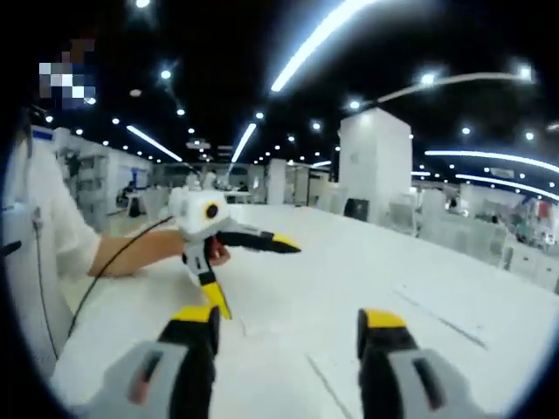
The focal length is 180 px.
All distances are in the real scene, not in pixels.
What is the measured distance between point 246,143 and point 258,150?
414 mm

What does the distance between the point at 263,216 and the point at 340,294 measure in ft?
2.671

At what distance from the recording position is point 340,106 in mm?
2882

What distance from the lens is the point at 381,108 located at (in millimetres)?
2560

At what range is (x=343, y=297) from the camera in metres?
0.293

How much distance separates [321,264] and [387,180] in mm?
2693

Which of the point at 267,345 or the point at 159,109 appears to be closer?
the point at 267,345

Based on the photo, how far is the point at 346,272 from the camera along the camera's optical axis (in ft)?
1.286

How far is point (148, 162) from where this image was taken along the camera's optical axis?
465.0 cm

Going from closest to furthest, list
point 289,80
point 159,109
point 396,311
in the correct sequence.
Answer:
point 396,311
point 289,80
point 159,109

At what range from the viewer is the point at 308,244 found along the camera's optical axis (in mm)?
587

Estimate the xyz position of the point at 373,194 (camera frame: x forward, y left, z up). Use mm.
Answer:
(2567, -1321, 473)

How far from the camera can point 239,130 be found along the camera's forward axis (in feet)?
13.999

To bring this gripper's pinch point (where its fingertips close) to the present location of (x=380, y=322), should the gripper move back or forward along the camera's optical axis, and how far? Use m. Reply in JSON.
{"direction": "back", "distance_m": 0.049}

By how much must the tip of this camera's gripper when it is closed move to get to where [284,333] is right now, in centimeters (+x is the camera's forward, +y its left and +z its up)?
(7.5, 1.5, -8.1)

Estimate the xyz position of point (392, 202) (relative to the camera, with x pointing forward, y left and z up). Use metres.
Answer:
(2.459, -1.609, 0.352)

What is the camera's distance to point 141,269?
0.975 ft

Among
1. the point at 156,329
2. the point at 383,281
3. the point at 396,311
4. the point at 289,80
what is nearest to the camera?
the point at 156,329

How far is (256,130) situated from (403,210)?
390.2 centimetres

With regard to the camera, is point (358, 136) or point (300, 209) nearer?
point (300, 209)

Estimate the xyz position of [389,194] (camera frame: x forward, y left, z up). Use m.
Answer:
(2.574, -1.623, 0.492)

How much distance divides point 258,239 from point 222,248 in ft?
0.242

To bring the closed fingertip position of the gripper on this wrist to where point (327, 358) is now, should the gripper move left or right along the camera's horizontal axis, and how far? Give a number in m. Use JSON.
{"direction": "right", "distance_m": 0.034}

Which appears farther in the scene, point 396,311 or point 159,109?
point 159,109

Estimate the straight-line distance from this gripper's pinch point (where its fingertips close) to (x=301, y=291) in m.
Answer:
0.191

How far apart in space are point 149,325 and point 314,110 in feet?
12.875

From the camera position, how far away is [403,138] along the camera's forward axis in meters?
2.529
